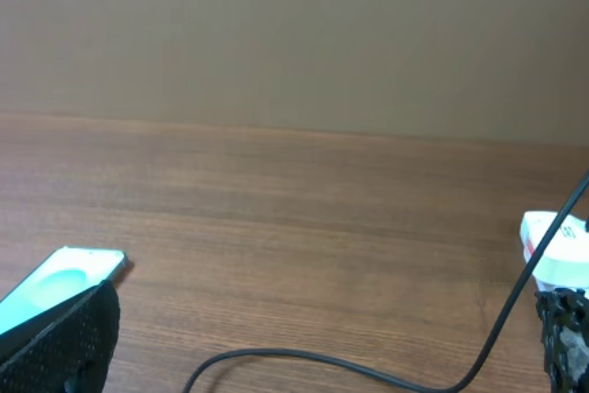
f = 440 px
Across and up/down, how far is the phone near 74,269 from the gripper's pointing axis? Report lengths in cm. The gripper should go 21.7 cm to the left and 17.5 cm down.
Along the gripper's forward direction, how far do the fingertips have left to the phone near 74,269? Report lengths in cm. 21.7 cm ahead.
